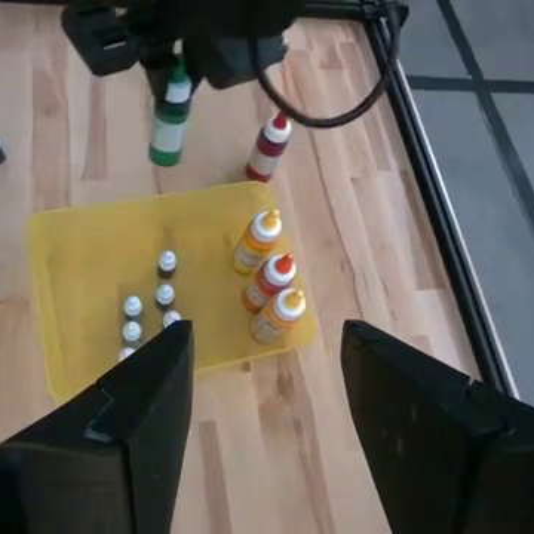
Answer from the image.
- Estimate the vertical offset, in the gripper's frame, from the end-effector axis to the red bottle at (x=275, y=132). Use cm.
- up 0.5 centimeters
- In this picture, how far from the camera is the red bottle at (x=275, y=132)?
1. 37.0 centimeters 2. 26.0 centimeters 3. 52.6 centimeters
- 3
